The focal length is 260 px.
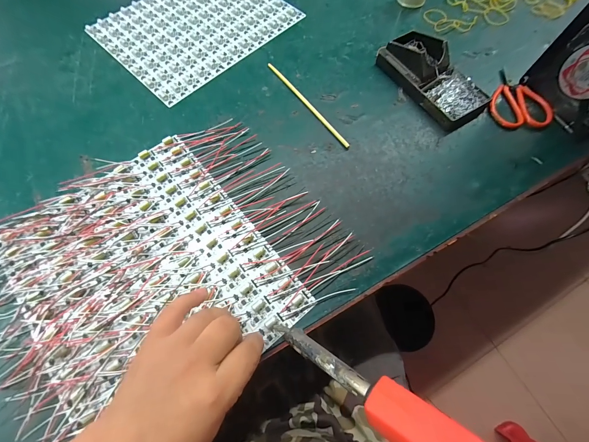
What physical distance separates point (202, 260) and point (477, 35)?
57.8cm

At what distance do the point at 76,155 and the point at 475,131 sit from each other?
0.547 metres

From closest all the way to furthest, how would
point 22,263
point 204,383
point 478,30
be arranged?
point 204,383
point 22,263
point 478,30

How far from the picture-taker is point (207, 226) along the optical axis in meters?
0.310

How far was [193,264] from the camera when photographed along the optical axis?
0.958ft

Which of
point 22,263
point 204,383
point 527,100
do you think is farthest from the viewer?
point 527,100

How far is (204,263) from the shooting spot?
293 mm

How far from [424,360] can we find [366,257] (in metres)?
1.093

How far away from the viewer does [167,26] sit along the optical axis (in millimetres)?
450

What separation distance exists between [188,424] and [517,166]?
452 mm

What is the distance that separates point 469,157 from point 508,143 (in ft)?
0.230

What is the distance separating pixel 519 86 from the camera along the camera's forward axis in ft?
1.294

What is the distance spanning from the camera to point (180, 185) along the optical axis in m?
0.332

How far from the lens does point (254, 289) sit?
0.931 feet

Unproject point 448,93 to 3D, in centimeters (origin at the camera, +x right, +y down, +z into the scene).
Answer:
(22.0, -18.2, 37.4)

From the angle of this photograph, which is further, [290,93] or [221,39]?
[221,39]

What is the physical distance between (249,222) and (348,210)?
4.74 inches

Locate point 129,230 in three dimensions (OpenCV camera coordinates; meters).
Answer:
(-0.193, 0.011, 0.306)

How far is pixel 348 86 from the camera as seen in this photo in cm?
39.9

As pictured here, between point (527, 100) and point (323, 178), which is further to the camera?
point (527, 100)

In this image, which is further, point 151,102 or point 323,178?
point 151,102

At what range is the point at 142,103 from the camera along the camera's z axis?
0.387 m

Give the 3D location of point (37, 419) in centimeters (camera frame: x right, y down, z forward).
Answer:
(-23.8, 18.4, 24.2)
